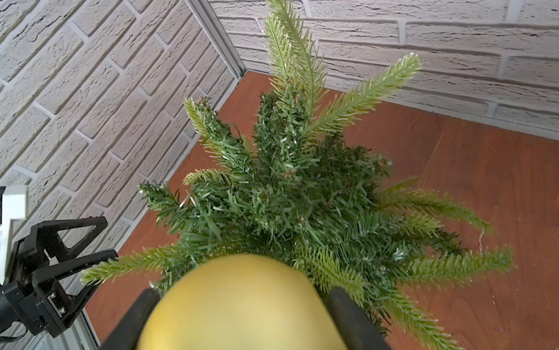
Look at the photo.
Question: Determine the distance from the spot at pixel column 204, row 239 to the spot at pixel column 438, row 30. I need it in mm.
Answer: 456

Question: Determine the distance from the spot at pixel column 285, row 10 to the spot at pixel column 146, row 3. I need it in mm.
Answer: 564

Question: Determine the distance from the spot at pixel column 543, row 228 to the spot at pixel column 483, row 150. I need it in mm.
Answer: 120

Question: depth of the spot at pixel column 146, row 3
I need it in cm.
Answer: 60.2

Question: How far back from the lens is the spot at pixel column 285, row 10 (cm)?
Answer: 20.9

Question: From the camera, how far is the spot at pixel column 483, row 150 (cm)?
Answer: 48.8

